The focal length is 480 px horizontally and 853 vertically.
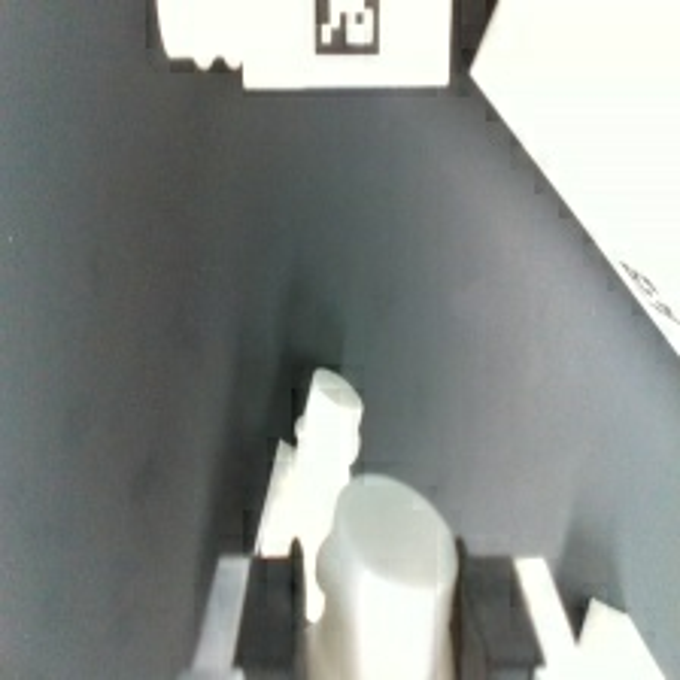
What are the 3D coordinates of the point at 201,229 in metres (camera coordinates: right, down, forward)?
(-0.054, -0.022, 0.181)

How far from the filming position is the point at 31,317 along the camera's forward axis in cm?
18.3

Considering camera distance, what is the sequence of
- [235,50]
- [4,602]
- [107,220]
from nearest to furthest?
[235,50] < [107,220] < [4,602]

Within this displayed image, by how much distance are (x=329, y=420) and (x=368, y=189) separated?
5.2cm

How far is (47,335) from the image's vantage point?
18.4cm

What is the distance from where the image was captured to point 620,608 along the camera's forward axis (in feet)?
0.739

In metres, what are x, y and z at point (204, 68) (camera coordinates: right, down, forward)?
(-0.050, -0.054, 0.172)

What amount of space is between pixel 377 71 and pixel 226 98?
0.189 ft

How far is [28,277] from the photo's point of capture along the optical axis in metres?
0.180

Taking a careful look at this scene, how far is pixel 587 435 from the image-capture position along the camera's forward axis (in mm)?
208

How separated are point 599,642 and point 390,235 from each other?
142 millimetres

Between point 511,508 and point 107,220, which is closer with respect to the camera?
point 107,220

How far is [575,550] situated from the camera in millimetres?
218

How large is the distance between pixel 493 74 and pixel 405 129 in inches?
1.28

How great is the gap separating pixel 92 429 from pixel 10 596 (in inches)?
2.29

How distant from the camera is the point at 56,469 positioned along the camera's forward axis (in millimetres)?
194

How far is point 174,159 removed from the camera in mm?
176

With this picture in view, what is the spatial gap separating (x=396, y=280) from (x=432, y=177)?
0.026 m

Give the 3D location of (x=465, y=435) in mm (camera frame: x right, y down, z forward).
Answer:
(52, 24, 204)

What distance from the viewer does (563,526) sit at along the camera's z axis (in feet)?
0.707

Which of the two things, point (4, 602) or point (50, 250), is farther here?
point (4, 602)

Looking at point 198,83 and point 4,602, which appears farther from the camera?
point 4,602

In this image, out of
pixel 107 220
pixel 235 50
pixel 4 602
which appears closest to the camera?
pixel 235 50
